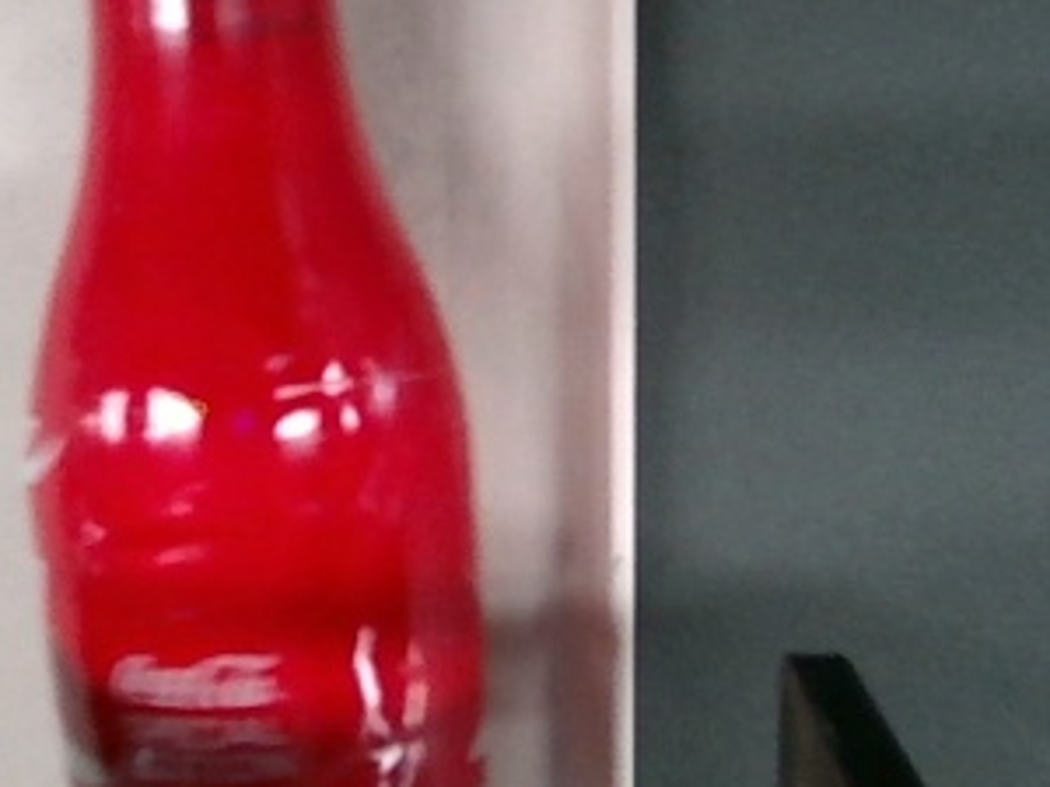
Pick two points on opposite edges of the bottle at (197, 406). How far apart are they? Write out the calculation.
True size ≈ 4.6 cm
Edge pixels: (36, 420), (455, 386)
Apparent size = √((455 − 36)² + (420 − 386)²) = 420 px
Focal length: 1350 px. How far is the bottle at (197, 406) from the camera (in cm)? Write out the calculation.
Depth = focal length × true size ÷ apparent size = 1350 × 4.6 ÷ 420 = 14.8 cm
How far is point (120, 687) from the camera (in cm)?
14.0
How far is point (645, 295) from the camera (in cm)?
19.1
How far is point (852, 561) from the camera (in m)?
0.20
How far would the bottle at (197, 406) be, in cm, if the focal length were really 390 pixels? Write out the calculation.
Depth = focal length × true size ÷ apparent size = 390 × 4.6 ÷ 420 = 4.3 cm
